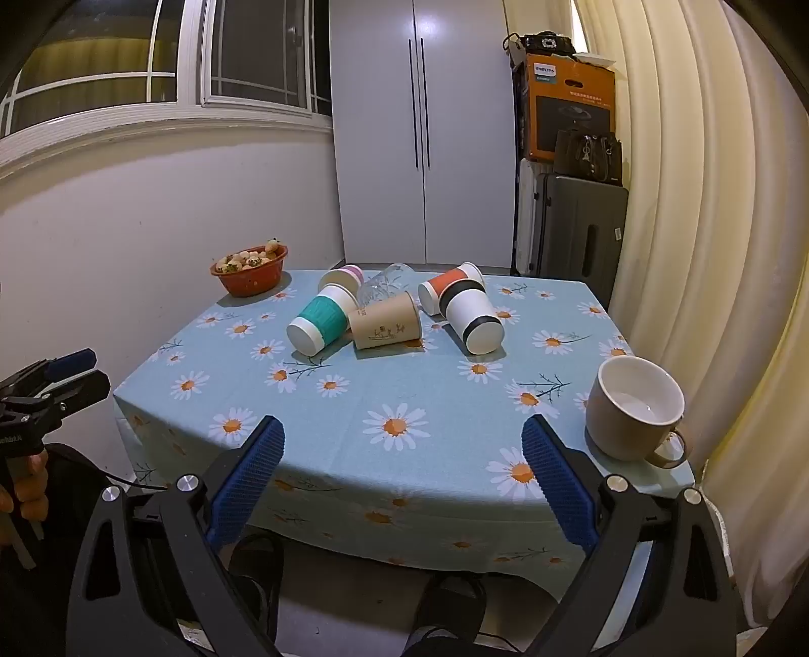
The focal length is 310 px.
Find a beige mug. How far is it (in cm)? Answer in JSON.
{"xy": [636, 405], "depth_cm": 26.4}
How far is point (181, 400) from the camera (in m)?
0.340
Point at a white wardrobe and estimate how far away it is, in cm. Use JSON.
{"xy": [422, 96], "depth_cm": 129.6}
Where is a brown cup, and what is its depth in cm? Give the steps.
Pixel: (392, 320)
Endpoints: (352, 331), (417, 314)
Size in the image = sqrt((417 - 352)**2 + (331 - 314)**2) = 67 px
True size ~ 8.7 cm
Depth = focal length * true size / size in the image = 310 * 8.7 / 67 = 40.3 cm
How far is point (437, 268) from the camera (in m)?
1.826
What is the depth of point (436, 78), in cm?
122.0
